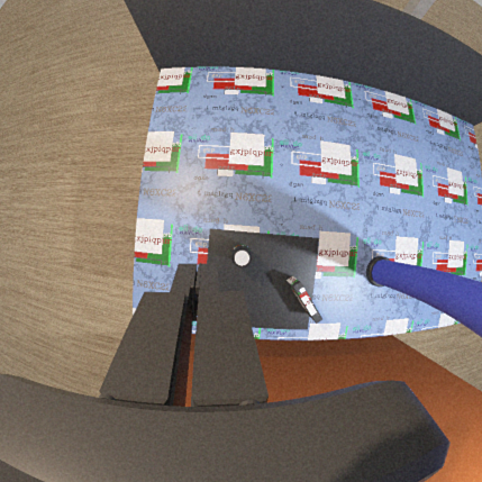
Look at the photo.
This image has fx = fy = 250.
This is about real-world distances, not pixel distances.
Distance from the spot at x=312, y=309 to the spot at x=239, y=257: 23 cm
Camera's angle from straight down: 1°
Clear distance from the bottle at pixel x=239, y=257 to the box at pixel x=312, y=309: 12 cm
